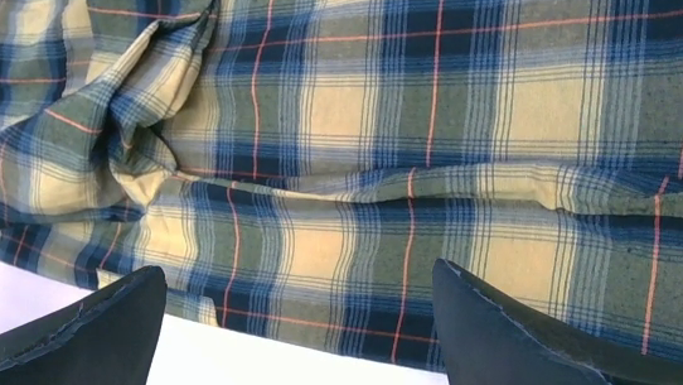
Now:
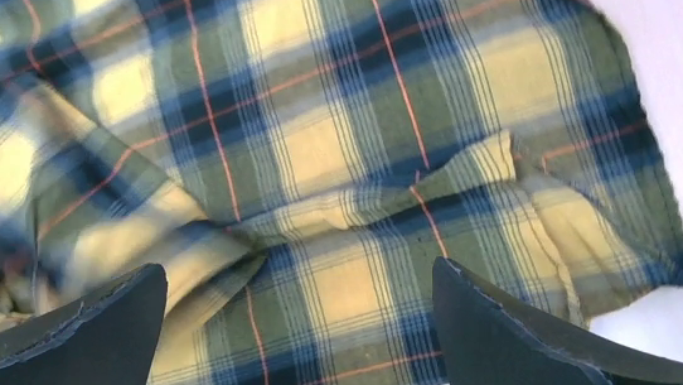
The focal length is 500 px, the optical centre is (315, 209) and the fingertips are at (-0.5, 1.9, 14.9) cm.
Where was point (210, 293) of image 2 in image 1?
[371, 216]
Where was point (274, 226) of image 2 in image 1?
[468, 176]
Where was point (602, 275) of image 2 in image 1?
out of view
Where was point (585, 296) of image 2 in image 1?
out of view
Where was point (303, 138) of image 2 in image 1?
[537, 91]
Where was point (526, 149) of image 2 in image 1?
out of view
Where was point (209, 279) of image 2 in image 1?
[374, 202]
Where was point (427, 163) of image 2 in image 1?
[682, 172]
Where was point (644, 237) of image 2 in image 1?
out of view
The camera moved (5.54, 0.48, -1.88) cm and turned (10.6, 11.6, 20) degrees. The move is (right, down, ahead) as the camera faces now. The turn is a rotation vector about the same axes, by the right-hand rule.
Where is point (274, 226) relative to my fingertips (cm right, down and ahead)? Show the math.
Same point in image 1: (468, 176)
Lens distortion: small
With the camera's turn undone = (468, 176) rotated by (-10.6, -11.6, -20) degrees = (360, 235)
Parallax in x = 360 - 274 = 86 px
Pixels from centre = 360 - 315 = 45 px
Depth = (focal length * move right - pixels from centre * move ahead) / parallax = (500 * 5.54 - 45 * (-1.88)) / 86 = (2770 - (-84.6)) / 86 = 2854.6 / 86 = 33.2 cm
Right of the camera = (x - centre x) * depth / focal length = (274 - 315) * 33.2 / 500 = -2.7 cm
Down from the camera = (y - centre y) * depth / focal length = (226 - 209) * 33.2 / 500 = 1.1 cm
From the fingertips = (right, down, depth) - fingertips = (-2.7, 1.1, 33.2) - (-0.5, 1.9, 14.9) = (-2.2, -0.8, 18.3) cm
Between the fingers? no
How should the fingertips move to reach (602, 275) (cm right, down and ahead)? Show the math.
Same point in image 1: out of view, so can't triangulate
Depth by eye: about 27.1 cm
Right of the camera: about 15.8 cm
Down from the camera: about 3.6 cm
From the fingertips = (right, down, depth) - fingertips = (15.8, 3.6, 27.1) - (-0.5, 1.9, 14.9) = (16.3, 1.7, 12.2) cm
Between the fingers? no
